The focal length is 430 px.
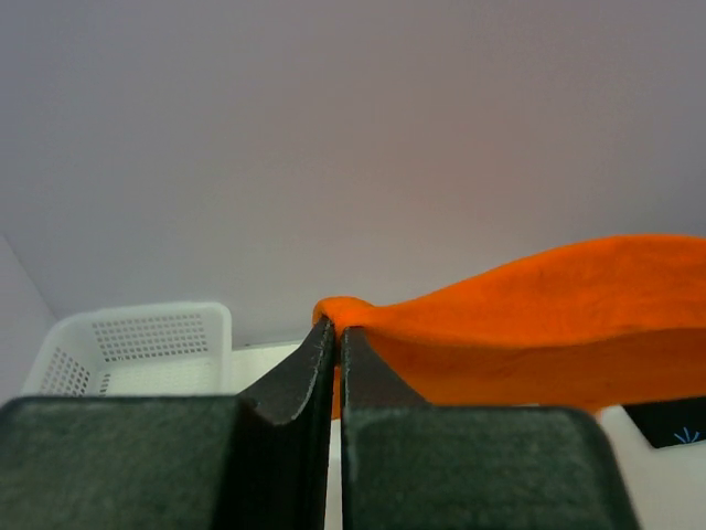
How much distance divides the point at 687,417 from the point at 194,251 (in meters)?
0.798

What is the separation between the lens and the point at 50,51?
411mm

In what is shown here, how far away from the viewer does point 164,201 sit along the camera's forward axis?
0.545 meters

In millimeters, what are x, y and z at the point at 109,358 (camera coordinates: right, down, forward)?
(-408, 146, 694)

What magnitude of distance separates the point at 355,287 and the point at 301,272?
0.099 meters

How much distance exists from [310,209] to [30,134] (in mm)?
324

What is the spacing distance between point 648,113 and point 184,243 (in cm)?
66.6

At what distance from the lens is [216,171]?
52.9 cm

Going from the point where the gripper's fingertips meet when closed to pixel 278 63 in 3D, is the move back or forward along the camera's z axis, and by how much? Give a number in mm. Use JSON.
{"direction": "forward", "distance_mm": 308}

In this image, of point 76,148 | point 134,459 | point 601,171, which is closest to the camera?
point 134,459

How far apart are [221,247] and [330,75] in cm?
28.2

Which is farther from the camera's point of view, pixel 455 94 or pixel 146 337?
pixel 146 337

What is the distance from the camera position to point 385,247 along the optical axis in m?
0.668

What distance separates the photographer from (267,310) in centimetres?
71.6

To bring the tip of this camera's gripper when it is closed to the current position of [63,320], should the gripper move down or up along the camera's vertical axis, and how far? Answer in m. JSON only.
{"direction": "down", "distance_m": 0.054}

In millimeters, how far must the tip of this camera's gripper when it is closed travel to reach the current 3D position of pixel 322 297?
574

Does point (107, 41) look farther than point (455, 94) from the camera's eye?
No

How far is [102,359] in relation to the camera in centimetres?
68.8

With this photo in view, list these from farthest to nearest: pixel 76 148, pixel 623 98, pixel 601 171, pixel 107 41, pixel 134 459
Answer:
pixel 601 171, pixel 623 98, pixel 76 148, pixel 107 41, pixel 134 459

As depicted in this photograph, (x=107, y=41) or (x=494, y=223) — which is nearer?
(x=107, y=41)

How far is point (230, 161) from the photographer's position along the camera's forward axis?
0.523m

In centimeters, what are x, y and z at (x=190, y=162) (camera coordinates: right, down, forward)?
(-20.4, -12.7, 51.5)

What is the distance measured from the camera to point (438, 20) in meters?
0.456

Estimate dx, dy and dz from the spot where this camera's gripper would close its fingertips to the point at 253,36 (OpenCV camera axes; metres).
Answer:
(-0.101, -0.260, 0.286)

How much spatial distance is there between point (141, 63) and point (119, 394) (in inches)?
19.54

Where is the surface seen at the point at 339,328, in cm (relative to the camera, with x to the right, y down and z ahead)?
(-0.6, 1.8, 13.2)

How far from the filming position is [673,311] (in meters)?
0.272
